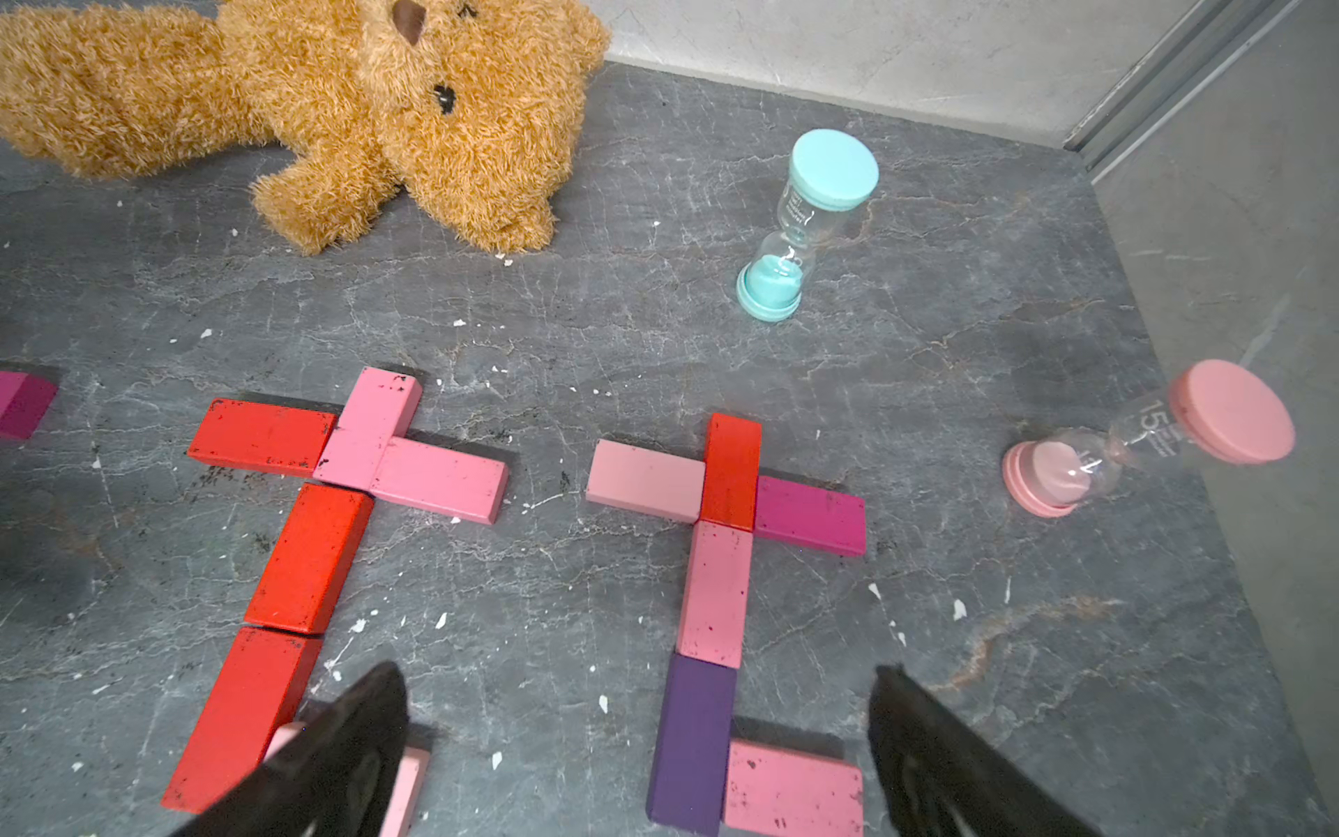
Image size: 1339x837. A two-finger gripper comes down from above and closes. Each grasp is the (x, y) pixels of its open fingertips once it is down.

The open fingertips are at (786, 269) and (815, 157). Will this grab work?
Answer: Yes

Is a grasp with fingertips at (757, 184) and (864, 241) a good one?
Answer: Yes

